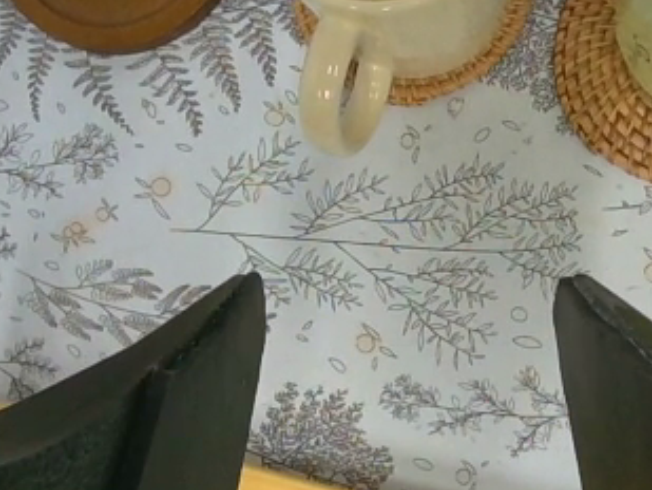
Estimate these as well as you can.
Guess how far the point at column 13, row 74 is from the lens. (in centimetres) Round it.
37 centimetres
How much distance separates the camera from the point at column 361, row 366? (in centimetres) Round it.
33 centimetres
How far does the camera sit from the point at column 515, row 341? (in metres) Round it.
0.32 metres
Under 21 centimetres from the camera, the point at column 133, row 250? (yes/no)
No
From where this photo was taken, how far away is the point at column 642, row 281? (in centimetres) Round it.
31 centimetres
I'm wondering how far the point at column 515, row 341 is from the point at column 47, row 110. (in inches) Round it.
9 inches
